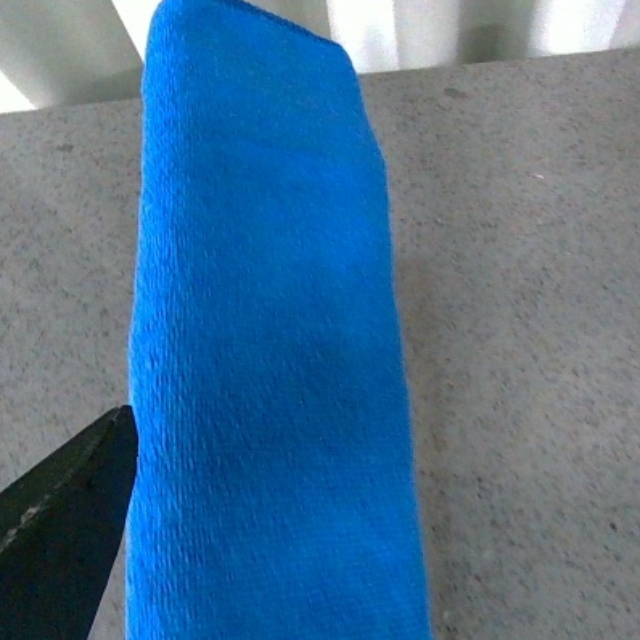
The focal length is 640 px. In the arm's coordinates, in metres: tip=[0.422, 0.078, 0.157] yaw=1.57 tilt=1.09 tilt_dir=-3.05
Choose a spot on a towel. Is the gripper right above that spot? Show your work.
Towel: pixel (258, 373)
Spot straight below the gripper: (417, 572)
Offset right in the picture ~ -0.044 m
Offset up in the picture ~ 0.052 m
Picture right, in the arm's axes = (cos(yaw), sin(yaw)) = (cos(1.57), sin(1.57)) = (0.001, 1.000)
Picture up, in the arm's axes = (-sin(yaw), cos(yaw)) = (-1.000, 0.001)
Move = offset right * picture right + offset up * picture up = -0.044 * (0.001, 1.000) + 0.052 * (-1.000, 0.001) = (-0.052, -0.044) m
Target = tip + move = (0.422, 0.078) + (-0.052, -0.044) = (0.370, 0.034) m
Length of the move = sqrt((-0.052)**2 + (-0.044)**2) = 0.068 m
Lined up (within 0.02 m)? 0.068 >= 0.02, so no
